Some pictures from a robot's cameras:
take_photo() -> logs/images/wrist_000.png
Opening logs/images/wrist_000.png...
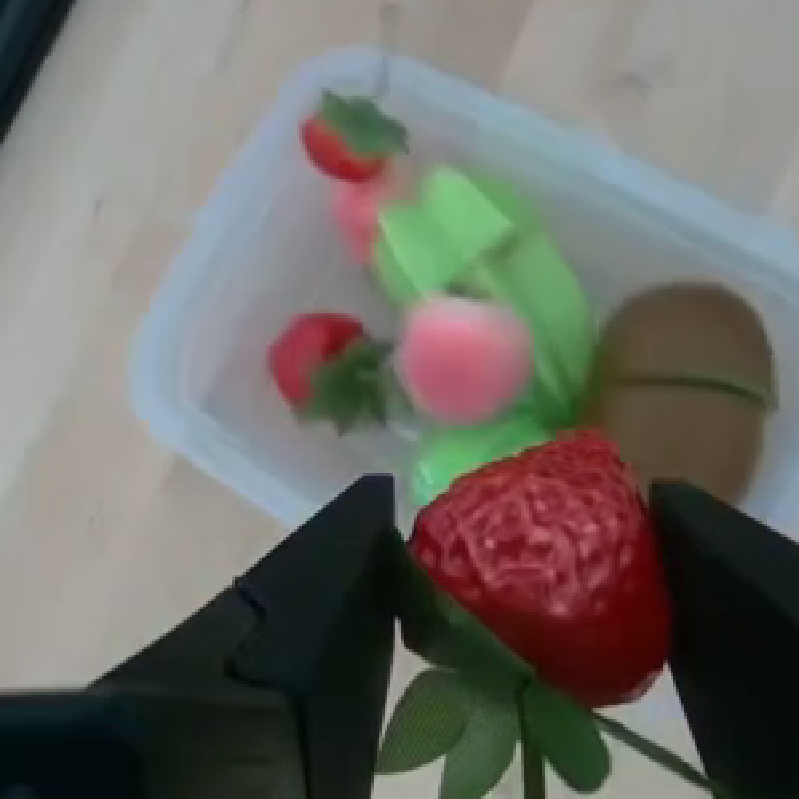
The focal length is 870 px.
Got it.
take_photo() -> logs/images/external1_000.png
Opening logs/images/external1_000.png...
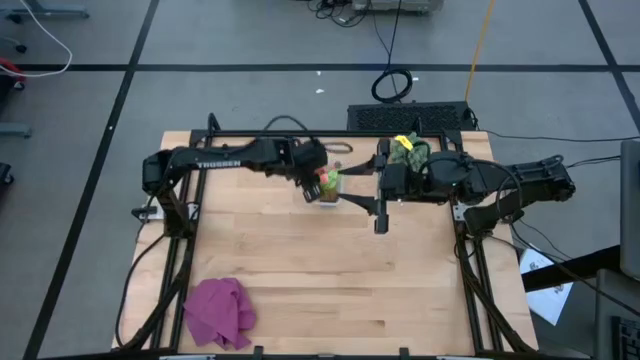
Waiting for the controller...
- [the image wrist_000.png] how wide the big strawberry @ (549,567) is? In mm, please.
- 28 mm
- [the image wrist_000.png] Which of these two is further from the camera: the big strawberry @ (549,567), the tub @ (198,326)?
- the tub
